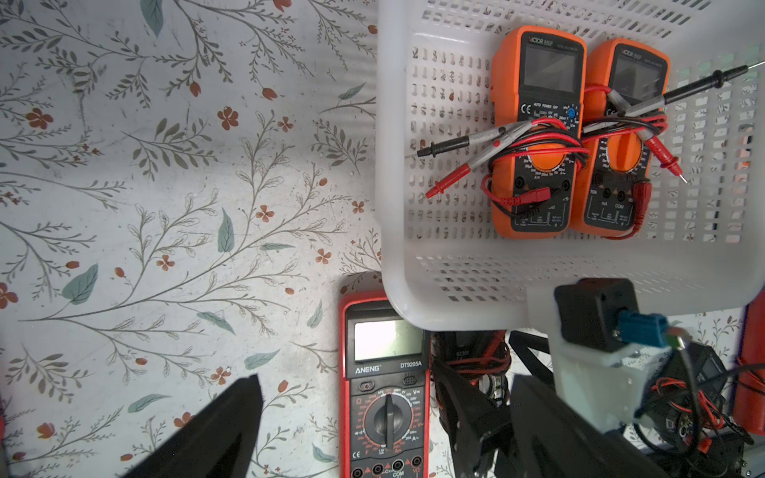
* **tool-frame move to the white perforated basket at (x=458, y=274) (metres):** right by 0.064 / down by 0.039 / forward by 0.127
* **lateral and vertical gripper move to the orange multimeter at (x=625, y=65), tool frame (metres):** right by 0.236 / up by 0.111
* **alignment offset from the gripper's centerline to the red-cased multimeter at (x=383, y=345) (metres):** right by 0.002 / down by 0.101
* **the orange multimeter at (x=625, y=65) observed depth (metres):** 0.259
